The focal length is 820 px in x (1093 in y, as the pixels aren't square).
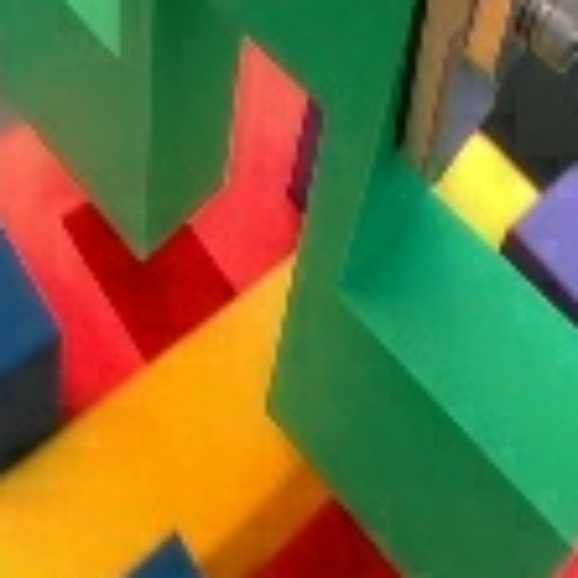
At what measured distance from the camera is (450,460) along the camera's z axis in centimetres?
14.3

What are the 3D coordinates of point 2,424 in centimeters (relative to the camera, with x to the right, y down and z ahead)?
(-6.1, 2.1, 17.3)

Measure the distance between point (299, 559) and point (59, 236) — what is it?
105mm

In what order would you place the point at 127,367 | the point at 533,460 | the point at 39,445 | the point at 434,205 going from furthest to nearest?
1. the point at 127,367
2. the point at 39,445
3. the point at 434,205
4. the point at 533,460

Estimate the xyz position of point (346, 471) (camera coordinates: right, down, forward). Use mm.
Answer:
(11, 27, 169)

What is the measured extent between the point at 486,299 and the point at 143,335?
0.174 metres

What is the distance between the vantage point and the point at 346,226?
136 millimetres

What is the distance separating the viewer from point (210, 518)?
0.608 ft

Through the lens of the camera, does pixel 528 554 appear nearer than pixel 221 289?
Yes

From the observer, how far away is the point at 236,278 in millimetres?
253

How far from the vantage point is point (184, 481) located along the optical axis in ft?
0.616

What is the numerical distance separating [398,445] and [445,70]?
0.202 ft

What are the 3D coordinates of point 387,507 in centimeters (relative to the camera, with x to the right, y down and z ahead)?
(1.9, 3.1, 16.4)

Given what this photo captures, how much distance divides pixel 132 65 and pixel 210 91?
0.022 m

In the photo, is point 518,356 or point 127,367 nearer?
point 518,356

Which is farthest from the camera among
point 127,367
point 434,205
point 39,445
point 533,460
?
point 127,367

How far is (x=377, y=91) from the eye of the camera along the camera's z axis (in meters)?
0.117

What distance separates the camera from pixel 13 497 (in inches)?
7.01

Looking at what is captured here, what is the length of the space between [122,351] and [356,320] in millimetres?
106

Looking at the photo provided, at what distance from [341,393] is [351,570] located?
0.339 feet

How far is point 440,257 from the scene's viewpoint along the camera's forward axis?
0.154 m

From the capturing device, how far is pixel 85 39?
0.168m
